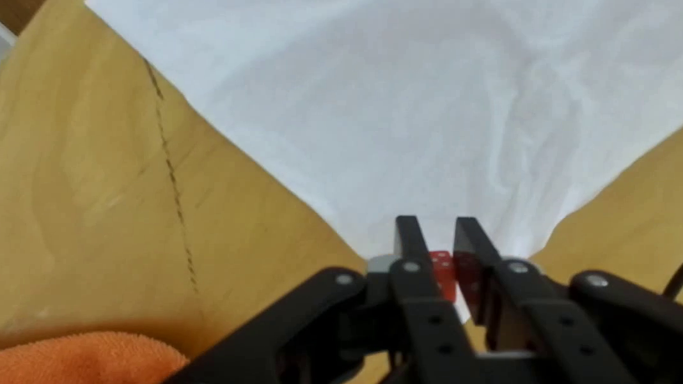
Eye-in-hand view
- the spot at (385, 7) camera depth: 17.3 centimetres
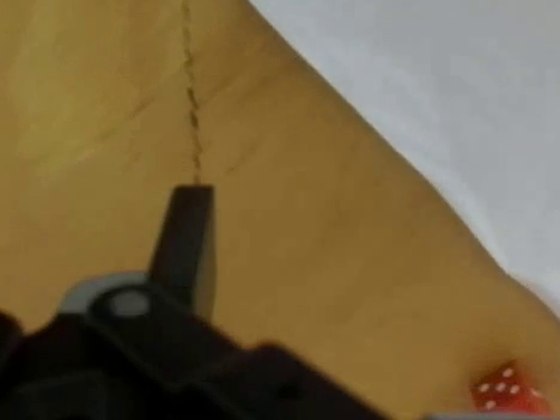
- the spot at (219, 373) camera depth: 9.5 centimetres
